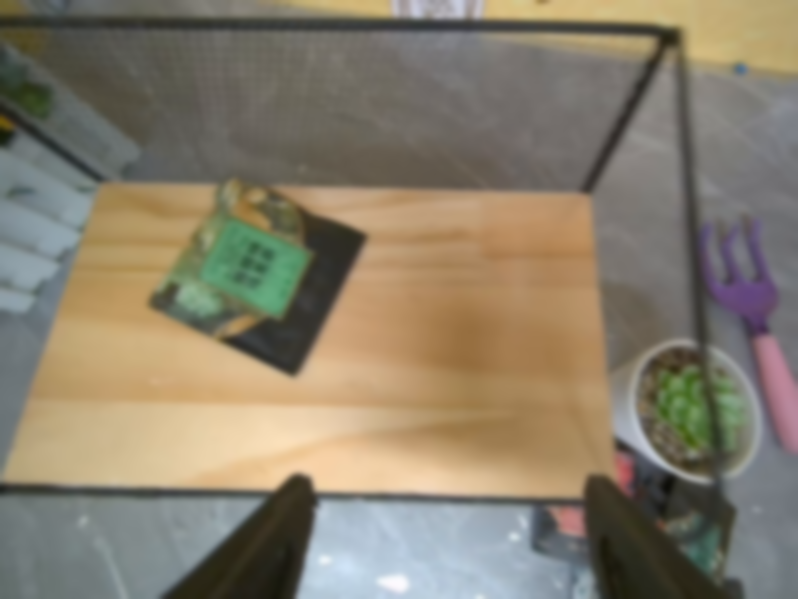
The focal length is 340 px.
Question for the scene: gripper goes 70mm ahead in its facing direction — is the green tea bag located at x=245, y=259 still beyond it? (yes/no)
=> Yes
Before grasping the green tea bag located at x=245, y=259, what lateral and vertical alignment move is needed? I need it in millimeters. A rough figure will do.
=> Left: 106mm, up: 27mm
